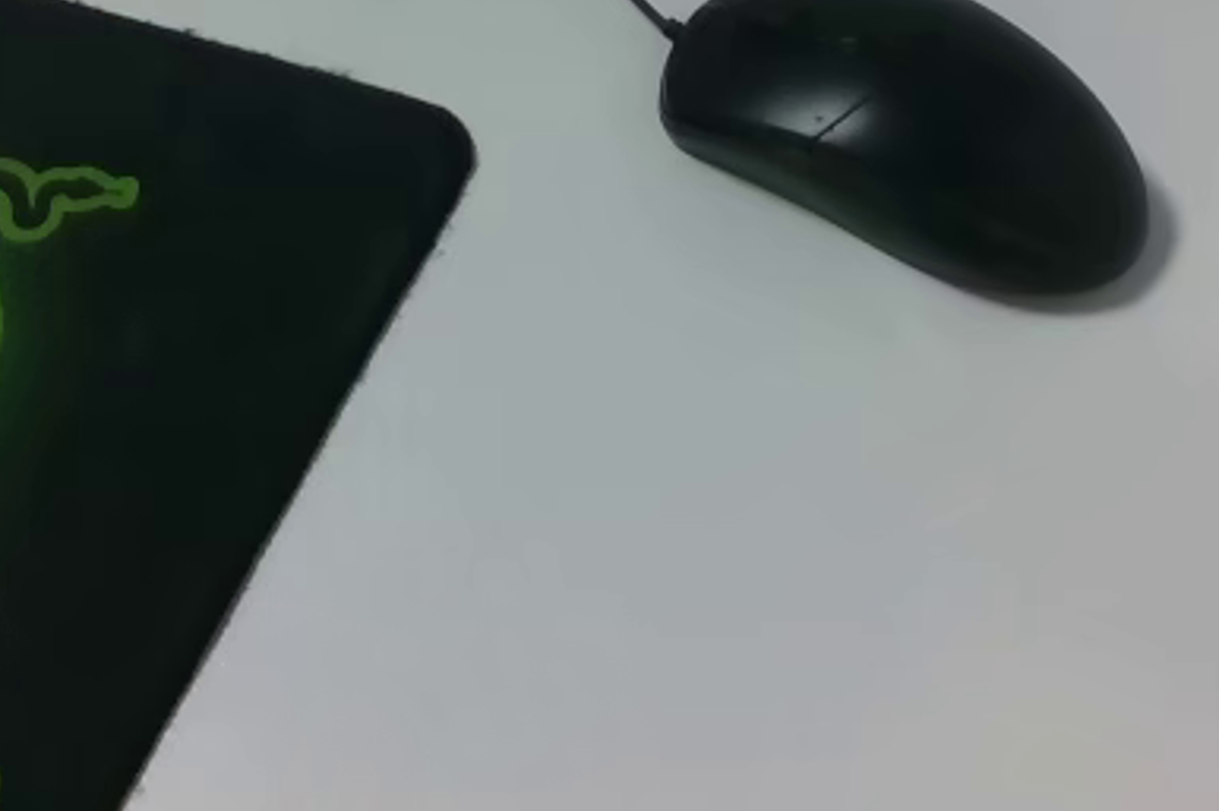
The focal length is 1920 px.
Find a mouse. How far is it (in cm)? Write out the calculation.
Location: (860, 89)
Opposite edges: (699, 10), (1144, 235)
Size in pixels = sqrt((1144 - 699)^2 + (235 - 10)^2) = 499 px
True size: about 11.0 cm
Depth = focal length * true size / size in pixels = 1920 * 11.0 / 499 = 42.3 cm
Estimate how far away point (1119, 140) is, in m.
0.42
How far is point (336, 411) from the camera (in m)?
0.42
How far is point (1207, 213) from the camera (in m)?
0.43
